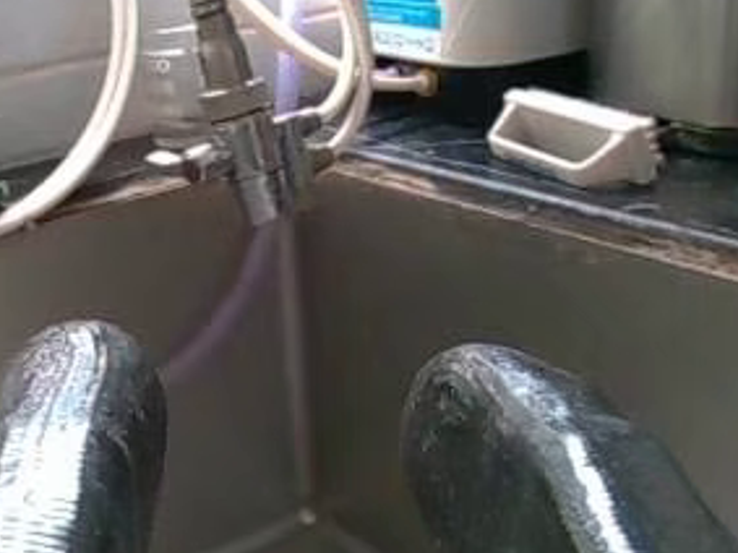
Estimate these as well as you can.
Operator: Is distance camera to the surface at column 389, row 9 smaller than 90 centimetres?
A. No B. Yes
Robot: B.
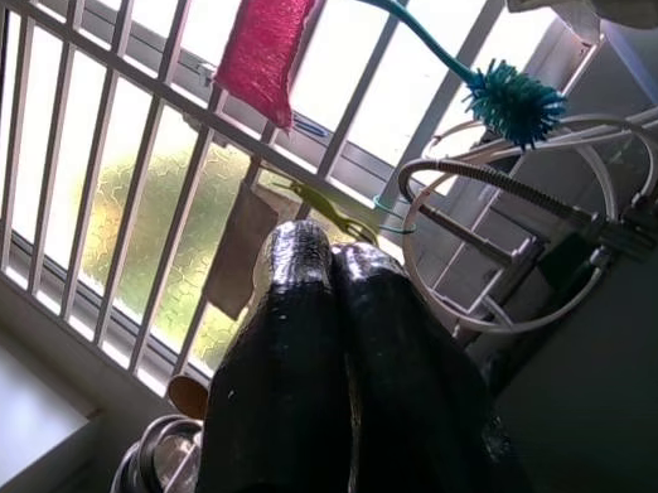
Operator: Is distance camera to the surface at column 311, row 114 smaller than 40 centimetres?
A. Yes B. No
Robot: B.
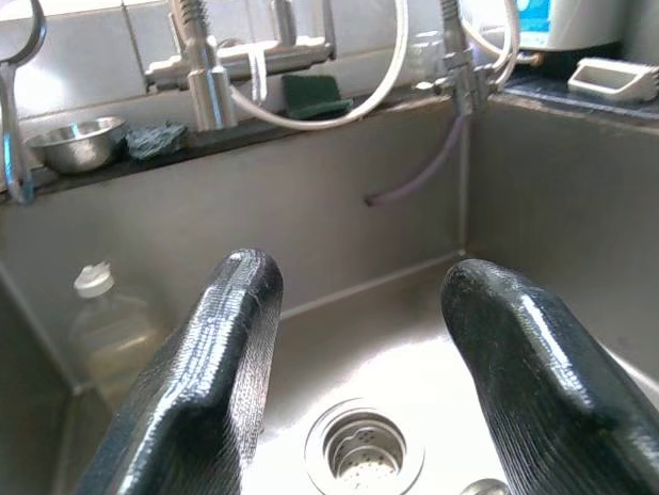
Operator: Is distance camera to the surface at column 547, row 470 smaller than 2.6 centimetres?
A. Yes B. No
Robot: B.
